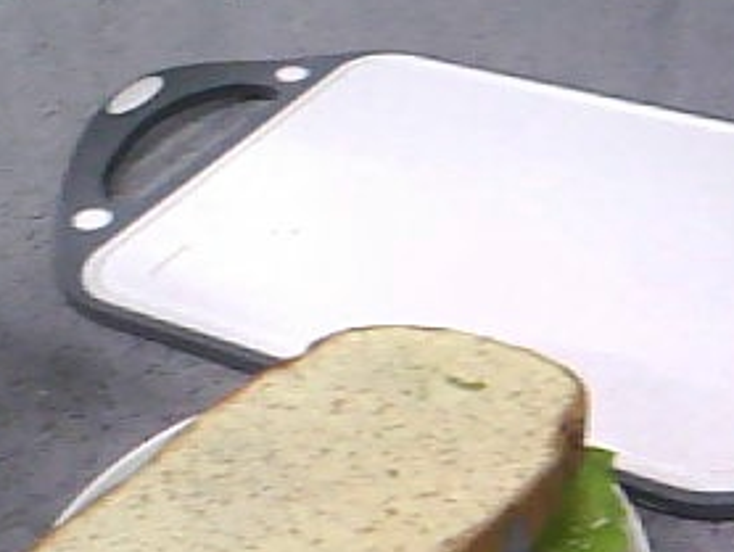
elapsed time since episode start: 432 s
- please estimate depth for the bread at 304,489
Answer in millimetres.
- Close to 349 mm.
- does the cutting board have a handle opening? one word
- Yes
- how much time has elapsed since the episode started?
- 432 s
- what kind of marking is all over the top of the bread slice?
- small dark specks
- distance from camera to the surface at 600,294 (millimetres)?
- Its depth is about 504 mm.
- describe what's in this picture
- A sandwich with speckled bread and something leafy green sits on a white plate, next to a white cutting board with a dark grey rim and handle on a grey surface.
